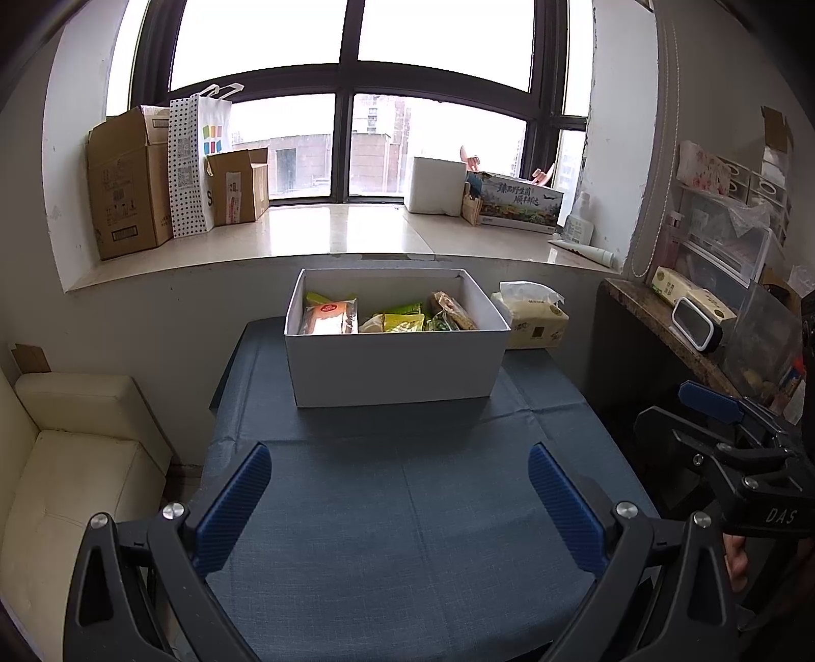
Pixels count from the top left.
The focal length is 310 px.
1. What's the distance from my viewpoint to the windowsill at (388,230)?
It's roughly 69.2 cm from the lens.
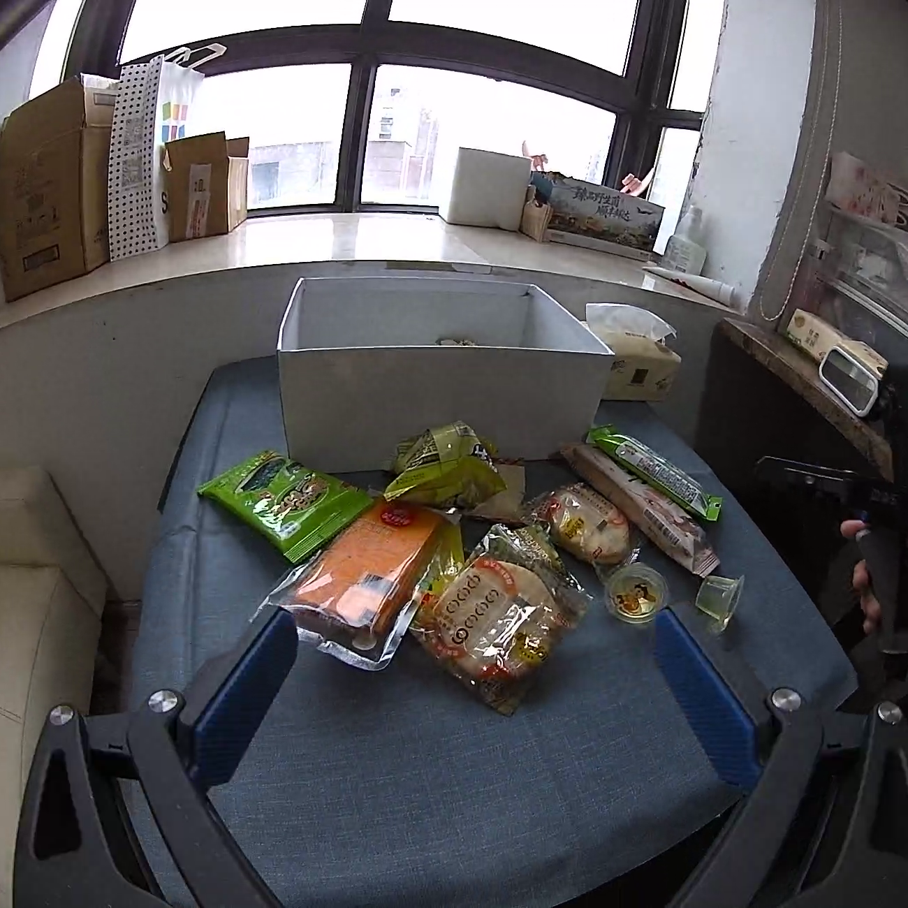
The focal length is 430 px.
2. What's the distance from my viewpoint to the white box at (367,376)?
It's roughly 31.0 cm from the lens.
